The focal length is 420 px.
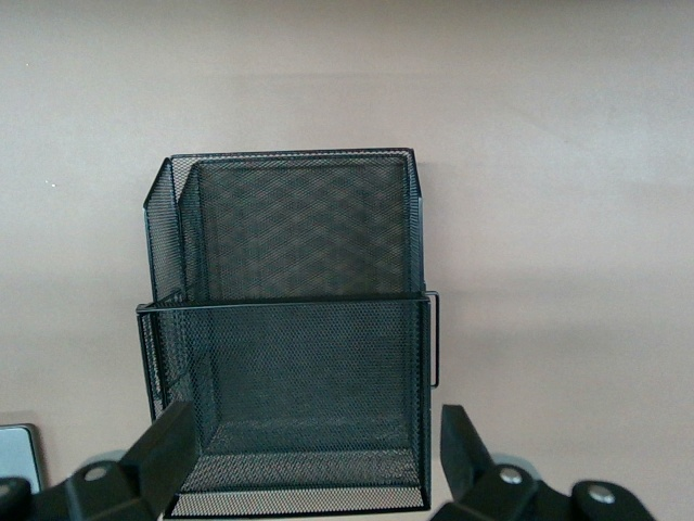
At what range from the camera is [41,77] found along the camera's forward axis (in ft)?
1.536

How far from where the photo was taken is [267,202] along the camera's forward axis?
48.9 cm

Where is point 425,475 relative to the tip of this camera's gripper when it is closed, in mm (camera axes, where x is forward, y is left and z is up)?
(232, -83, -143)

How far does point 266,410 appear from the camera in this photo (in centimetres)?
52.2

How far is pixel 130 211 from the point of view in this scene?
49.0 cm

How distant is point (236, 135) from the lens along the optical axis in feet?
1.571

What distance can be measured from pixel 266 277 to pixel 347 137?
0.189 meters

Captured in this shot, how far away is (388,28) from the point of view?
46.3 cm

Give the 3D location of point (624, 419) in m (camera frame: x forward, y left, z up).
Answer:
(0.532, -0.351, -0.201)

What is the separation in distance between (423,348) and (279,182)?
25.0 cm

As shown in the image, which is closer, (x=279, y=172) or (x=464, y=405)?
(x=279, y=172)

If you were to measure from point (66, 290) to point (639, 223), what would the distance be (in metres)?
0.693

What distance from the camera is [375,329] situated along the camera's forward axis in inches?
19.99

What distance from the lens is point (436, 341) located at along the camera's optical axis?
0.511 meters

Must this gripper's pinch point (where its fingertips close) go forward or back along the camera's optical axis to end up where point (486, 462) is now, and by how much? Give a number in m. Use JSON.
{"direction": "back", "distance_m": 0.049}

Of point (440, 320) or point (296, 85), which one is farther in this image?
point (440, 320)

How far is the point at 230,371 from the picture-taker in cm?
51.4

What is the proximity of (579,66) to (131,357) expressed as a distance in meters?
0.631

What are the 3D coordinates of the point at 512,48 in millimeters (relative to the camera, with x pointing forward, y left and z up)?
(467, -183, 240)

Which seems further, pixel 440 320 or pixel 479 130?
pixel 440 320

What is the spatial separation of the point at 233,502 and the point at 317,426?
15.2 centimetres

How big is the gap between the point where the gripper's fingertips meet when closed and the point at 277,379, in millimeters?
371

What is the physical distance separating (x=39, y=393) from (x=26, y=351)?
0.185ft

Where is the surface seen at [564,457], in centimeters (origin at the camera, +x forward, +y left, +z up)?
(53.8, -27.8, -25.3)

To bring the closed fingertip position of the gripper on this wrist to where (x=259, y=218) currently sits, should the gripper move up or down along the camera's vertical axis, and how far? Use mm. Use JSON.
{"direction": "up", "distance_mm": 111}
